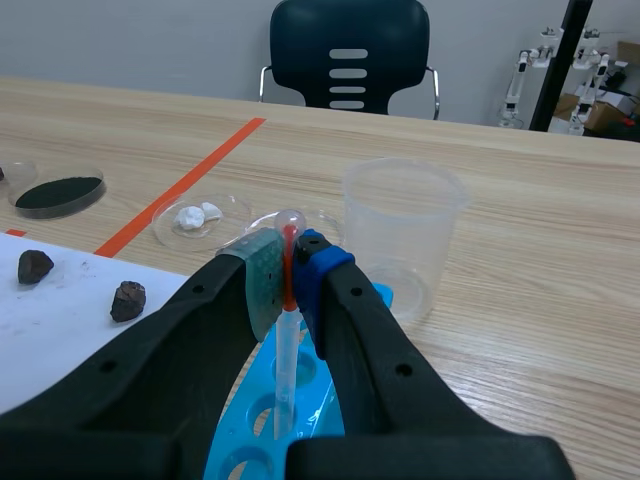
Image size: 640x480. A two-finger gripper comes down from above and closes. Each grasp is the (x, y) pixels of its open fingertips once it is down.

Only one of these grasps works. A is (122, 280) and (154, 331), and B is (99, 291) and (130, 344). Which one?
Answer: A

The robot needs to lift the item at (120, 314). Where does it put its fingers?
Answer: [[107, 296], [159, 319]]

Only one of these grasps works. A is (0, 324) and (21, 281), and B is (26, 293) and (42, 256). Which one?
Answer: B

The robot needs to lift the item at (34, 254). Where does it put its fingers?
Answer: [[8, 275], [62, 271]]

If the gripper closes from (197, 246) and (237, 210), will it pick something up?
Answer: No

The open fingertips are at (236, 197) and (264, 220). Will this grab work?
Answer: No

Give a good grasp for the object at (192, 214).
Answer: [[176, 238], [219, 205]]

